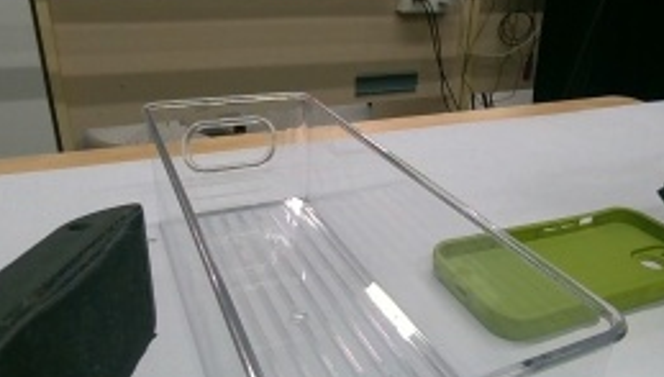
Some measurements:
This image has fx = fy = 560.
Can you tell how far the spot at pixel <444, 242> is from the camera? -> about 0.220 m
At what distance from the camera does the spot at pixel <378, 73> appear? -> about 1.689 m
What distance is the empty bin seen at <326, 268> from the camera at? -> about 0.297 m
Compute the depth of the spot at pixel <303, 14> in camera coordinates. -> about 1.523 m
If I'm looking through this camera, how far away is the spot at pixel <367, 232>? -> about 0.288 m
